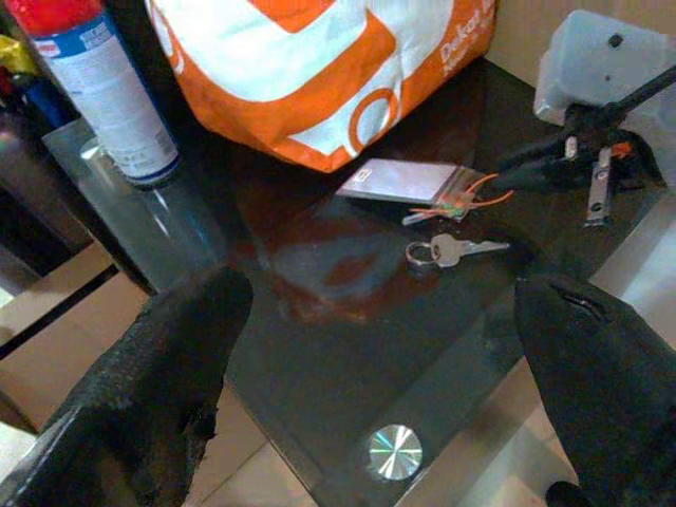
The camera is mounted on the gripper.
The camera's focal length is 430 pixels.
The depth of the spot at 450,364 minus the depth of the spot at 636,61 comes out to 81 mm.
The depth of the spot at 380,195 minus the depth of the spot at 217,303 comes out to 275 mm.
The estimated distance from the spot at 636,61 to the spot at 206,320 is 223 mm.
Straight-line distance, the spot at 217,303 to the spot at 380,195: 287 mm.
The distance between the lens and the spot at 523,269 is 306 mm.
The distance between the lens and the spot at 223,201 is 401 mm.
